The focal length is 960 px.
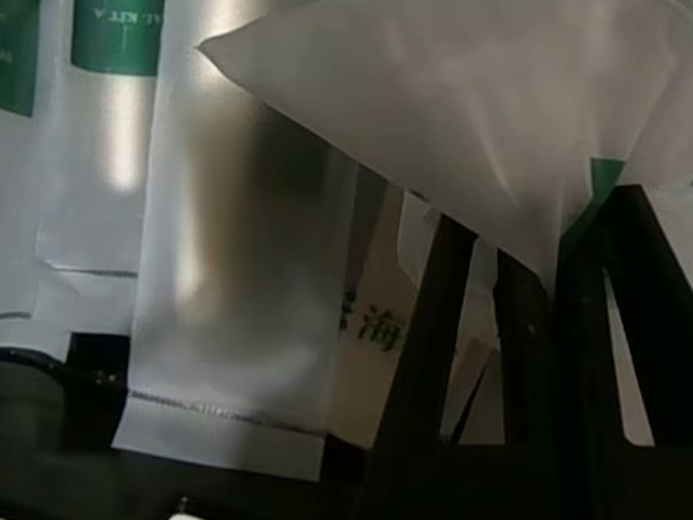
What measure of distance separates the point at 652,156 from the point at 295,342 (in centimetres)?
8.9

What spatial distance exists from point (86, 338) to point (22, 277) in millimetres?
18

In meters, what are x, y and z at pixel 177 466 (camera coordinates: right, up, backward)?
(-0.033, -0.041, -0.200)

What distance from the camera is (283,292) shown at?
0.19 metres

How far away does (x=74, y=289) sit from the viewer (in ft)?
0.67

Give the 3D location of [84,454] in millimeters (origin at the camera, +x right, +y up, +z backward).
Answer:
(-51, -38, -199)

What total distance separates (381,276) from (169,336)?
0.04 meters

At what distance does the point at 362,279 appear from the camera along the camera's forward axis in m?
0.19

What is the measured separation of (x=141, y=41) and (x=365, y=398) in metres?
0.08

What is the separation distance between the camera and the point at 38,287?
8.10 inches

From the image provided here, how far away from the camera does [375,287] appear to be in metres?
0.19

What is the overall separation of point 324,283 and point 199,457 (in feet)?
0.14

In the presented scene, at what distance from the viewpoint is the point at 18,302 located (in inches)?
8.24

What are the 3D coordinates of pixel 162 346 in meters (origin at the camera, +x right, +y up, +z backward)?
(-0.036, -0.017, -0.201)

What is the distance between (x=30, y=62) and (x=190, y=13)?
3.5cm

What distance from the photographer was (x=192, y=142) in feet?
0.60

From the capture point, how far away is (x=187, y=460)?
201mm

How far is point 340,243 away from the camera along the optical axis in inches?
7.44
